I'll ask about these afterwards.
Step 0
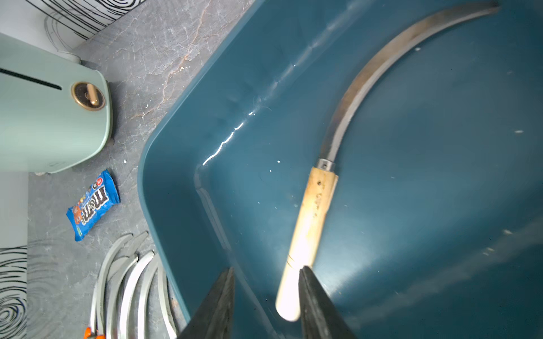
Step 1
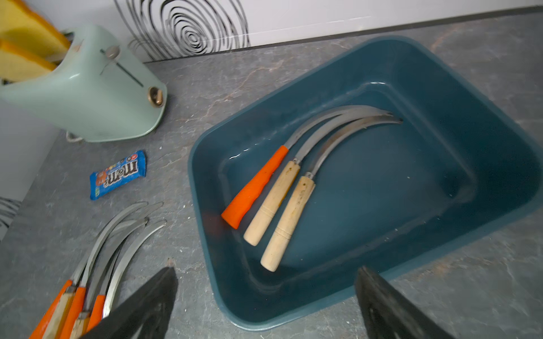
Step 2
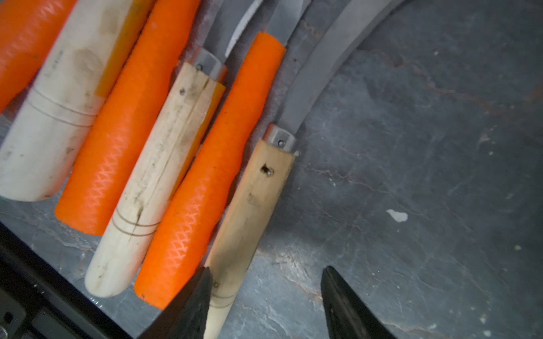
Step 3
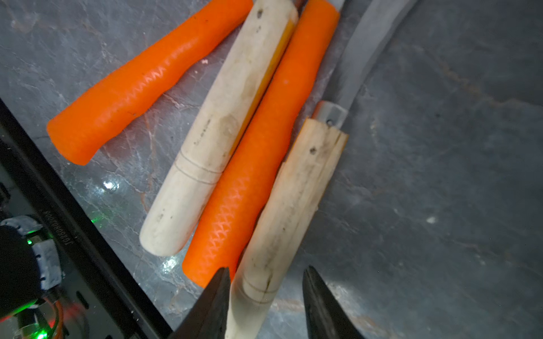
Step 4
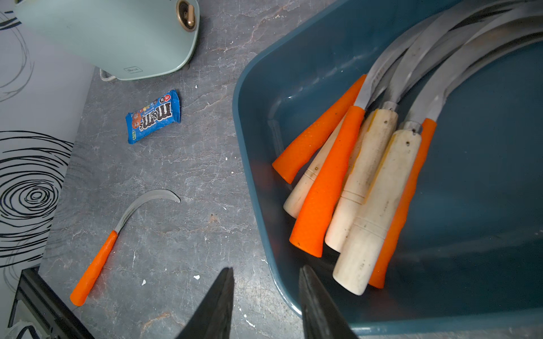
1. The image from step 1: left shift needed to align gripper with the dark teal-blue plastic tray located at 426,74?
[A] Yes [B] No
B
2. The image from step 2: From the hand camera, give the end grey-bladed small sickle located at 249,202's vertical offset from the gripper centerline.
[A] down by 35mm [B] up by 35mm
B
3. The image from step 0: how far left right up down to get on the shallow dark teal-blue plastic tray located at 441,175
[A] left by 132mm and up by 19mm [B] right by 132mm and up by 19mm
B
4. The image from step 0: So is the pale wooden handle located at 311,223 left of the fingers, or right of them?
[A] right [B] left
A
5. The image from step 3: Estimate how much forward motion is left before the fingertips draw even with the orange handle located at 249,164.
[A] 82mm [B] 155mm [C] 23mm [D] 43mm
C
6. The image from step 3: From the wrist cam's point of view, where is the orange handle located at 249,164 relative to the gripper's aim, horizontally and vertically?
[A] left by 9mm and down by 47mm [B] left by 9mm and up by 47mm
B
